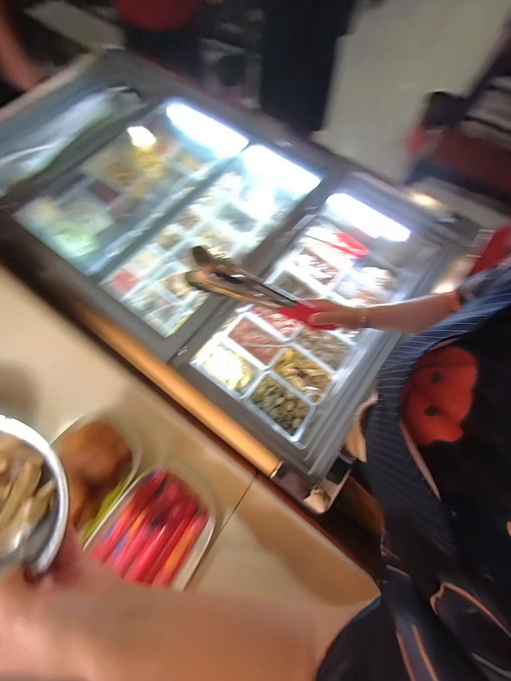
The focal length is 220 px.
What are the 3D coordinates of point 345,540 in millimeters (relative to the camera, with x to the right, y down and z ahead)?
(245, 543, 607)

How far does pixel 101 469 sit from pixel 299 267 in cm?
81.5

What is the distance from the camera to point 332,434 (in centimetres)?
53.1

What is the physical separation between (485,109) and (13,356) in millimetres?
2030

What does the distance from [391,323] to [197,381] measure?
1.467 feet

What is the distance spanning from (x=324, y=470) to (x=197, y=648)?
1.117 feet

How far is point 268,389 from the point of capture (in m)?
0.732

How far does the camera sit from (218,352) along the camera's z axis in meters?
0.775

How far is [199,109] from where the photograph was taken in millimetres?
808

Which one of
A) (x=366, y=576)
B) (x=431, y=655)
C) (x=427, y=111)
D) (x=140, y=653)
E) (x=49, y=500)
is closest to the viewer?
(x=431, y=655)

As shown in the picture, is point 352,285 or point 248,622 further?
point 352,285

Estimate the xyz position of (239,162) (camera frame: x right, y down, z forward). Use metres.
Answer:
(-0.062, -0.674, 0.846)

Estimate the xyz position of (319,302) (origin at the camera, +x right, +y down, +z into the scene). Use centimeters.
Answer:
(11.9, -7.1, 41.5)

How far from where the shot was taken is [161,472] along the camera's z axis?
0.347 m

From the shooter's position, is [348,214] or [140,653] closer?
[140,653]

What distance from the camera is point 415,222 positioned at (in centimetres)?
66.8

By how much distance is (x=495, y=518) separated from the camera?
0.134 meters

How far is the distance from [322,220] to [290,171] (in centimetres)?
20.7

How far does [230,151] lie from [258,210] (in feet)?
0.774

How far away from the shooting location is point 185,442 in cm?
39.6

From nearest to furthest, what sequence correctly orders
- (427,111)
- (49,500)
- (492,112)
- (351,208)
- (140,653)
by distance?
(140,653), (49,500), (351,208), (492,112), (427,111)

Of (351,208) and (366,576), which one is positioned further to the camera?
(351,208)

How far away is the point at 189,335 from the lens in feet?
1.870
